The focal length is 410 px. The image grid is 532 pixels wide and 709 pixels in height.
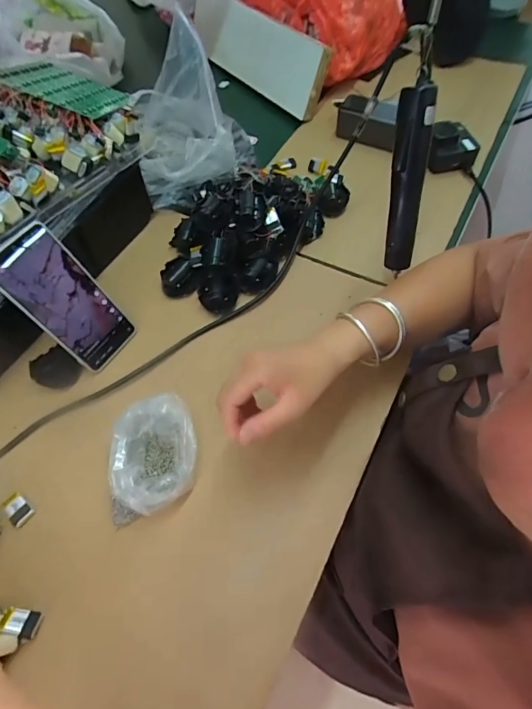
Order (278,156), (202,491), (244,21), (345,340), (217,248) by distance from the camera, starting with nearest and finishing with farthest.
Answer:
1. (345,340)
2. (202,491)
3. (217,248)
4. (278,156)
5. (244,21)

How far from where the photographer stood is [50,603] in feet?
1.246

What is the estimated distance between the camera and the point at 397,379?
0.462 metres

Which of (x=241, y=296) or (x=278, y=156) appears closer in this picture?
(x=241, y=296)

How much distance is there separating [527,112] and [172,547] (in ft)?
3.373

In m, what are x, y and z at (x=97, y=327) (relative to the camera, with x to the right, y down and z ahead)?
(-0.202, -0.032, 0.490)

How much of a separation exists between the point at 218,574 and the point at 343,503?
0.157 meters

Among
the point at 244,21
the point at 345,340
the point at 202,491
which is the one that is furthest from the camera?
the point at 244,21

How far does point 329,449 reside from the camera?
0.481 m

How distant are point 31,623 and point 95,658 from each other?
0.218 feet

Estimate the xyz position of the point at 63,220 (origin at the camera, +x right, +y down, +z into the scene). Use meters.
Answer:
(-0.235, -0.156, 0.475)

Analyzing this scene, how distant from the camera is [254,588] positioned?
0.432 metres

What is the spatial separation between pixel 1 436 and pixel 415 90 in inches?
23.18

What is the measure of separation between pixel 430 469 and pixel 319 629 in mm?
306

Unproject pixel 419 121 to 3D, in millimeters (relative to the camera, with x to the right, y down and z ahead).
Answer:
(161, -245, 429)

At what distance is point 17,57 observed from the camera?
0.881 meters

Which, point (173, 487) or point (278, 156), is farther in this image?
point (278, 156)

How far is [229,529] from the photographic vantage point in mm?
460

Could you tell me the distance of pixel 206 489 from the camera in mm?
469

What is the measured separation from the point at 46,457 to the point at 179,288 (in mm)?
258

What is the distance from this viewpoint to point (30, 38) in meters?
0.848

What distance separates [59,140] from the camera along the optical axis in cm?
46.6

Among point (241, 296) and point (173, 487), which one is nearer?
point (173, 487)
